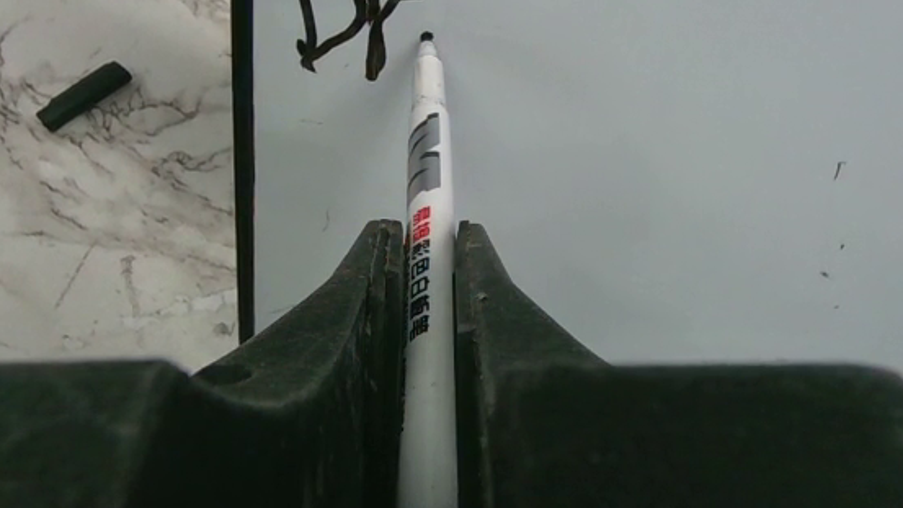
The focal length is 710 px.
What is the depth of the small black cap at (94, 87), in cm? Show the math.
Physical span ≈ 4.2 cm
Edges: (40, 123), (124, 68)
Span in the image = sqrt((124 - 40)^2 + (123 - 68)^2) = 100 px
Distance = focal length * physical span / span in the image = 710 * 4.2 / 100 = 29.8 cm
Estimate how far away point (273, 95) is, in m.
0.206
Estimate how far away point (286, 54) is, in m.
0.198
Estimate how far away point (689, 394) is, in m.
0.033
